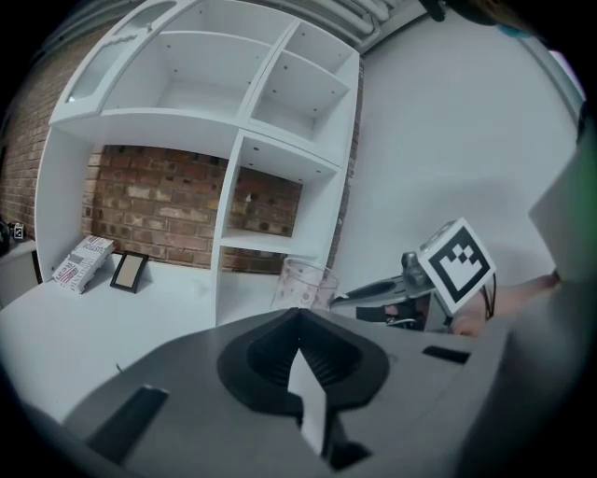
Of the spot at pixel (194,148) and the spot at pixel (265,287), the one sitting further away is the spot at pixel (265,287).
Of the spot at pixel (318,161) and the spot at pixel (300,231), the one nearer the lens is the spot at pixel (318,161).
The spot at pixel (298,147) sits 313 millimeters from the camera.
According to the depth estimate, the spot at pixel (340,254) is 803 millimeters from the camera.
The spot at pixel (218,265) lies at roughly 316 millimeters from the camera.
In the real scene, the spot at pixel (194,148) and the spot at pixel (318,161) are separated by 427 millimeters, point to point.
